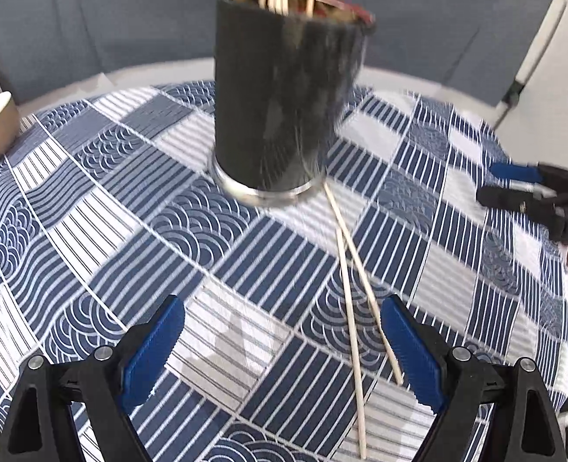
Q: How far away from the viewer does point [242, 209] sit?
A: 0.230 metres
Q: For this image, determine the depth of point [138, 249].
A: 0.194 metres
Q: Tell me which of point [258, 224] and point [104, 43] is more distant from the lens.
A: point [104, 43]
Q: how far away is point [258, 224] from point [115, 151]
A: 0.183 metres
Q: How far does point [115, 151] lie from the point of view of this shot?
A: 0.242 metres
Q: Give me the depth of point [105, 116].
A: 0.269 metres
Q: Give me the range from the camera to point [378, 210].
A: 0.256 metres
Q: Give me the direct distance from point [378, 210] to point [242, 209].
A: 0.133 metres
